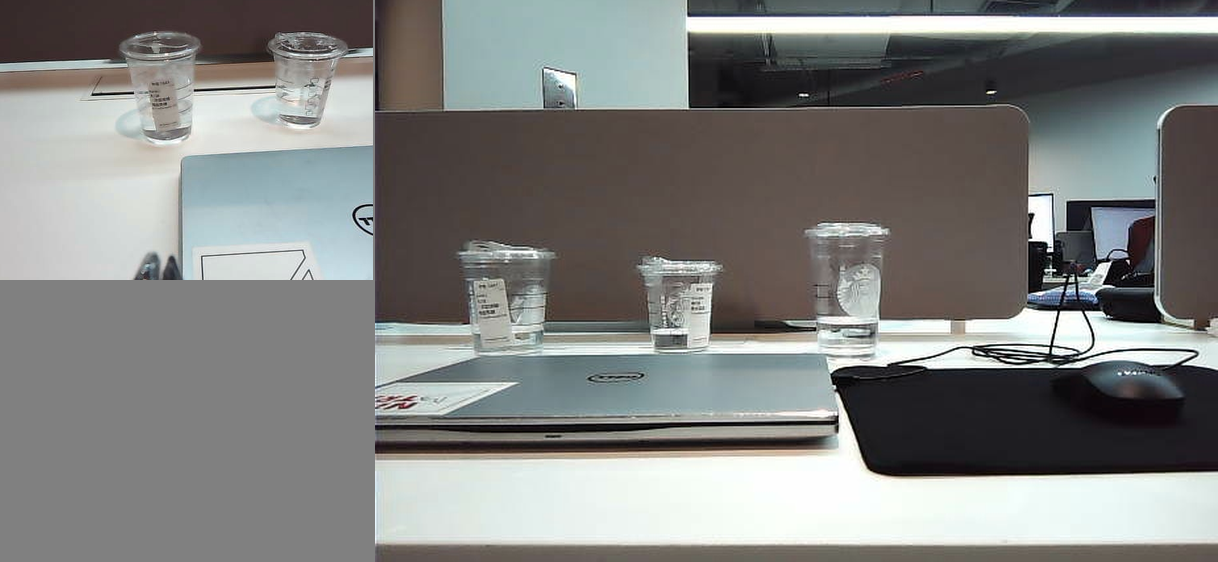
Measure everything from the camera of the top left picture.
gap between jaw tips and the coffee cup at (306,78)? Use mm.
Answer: approximately 391 millimetres
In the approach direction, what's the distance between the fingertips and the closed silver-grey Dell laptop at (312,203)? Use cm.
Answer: approximately 19 centimetres
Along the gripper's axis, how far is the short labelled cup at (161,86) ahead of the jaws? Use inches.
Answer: approximately 13 inches
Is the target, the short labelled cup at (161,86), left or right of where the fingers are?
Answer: left
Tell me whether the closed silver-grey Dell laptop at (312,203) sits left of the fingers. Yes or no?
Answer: no
